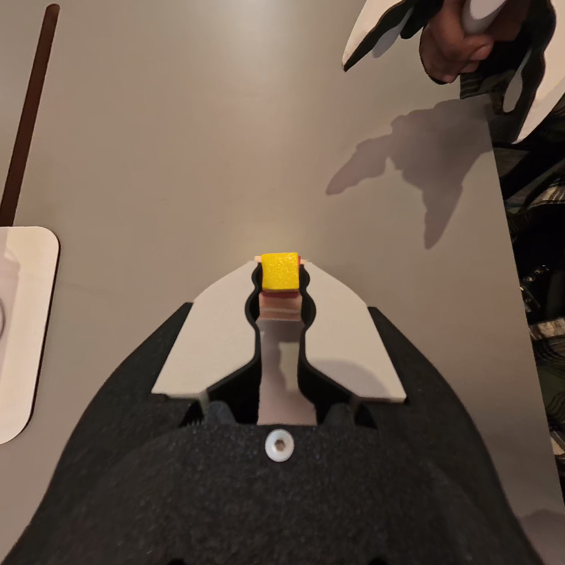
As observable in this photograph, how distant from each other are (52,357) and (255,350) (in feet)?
0.983

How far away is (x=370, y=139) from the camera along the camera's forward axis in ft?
0.984

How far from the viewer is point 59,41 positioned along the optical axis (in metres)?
0.329

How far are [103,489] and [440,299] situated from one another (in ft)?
0.991

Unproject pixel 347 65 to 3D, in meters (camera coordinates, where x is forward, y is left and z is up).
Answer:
(0.169, -0.046, 0.154)

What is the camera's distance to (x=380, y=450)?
0.049 metres

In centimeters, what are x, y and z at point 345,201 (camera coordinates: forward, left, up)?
(28.4, -7.5, 9.7)

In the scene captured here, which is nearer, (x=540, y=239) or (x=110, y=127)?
(x=110, y=127)

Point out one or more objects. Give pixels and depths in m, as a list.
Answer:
- yellow cube [280, 270]: 0.128 m

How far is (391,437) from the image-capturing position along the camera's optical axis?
5.5 cm

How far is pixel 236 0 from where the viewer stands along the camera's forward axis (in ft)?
1.123

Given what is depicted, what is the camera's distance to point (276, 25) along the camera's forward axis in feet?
1.096

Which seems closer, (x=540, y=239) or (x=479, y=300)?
(x=479, y=300)

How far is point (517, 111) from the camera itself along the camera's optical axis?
150 millimetres

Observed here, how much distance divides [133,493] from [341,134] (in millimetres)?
358

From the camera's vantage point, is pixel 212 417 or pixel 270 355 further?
pixel 270 355

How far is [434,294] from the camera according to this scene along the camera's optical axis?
10.36 inches

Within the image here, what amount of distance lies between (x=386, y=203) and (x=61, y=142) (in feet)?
1.355
